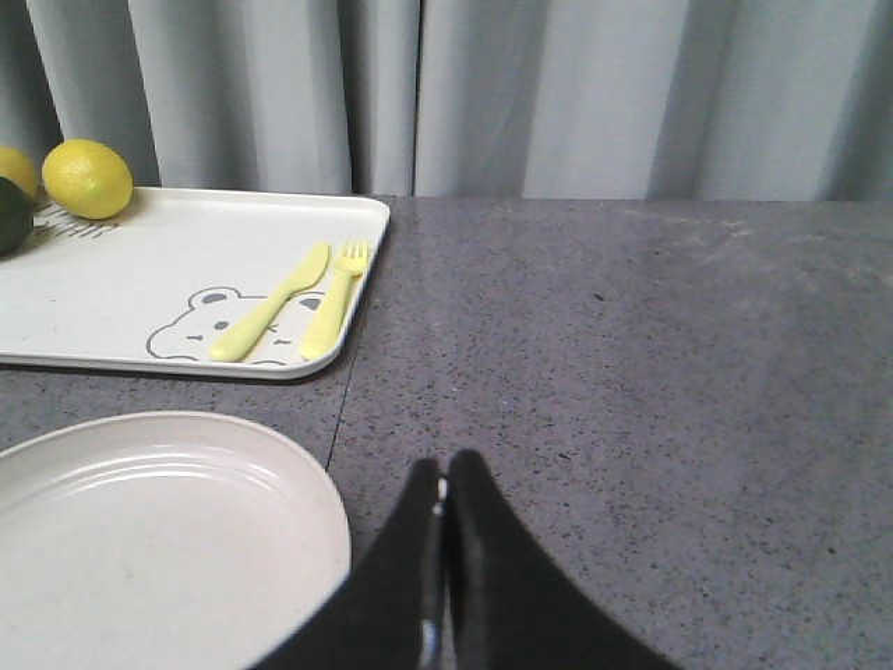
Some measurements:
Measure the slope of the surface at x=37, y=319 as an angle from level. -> around 1°
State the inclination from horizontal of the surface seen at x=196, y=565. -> around 1°
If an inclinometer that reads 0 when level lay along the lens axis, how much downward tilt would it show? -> around 33°
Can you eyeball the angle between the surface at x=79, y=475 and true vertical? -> around 50°
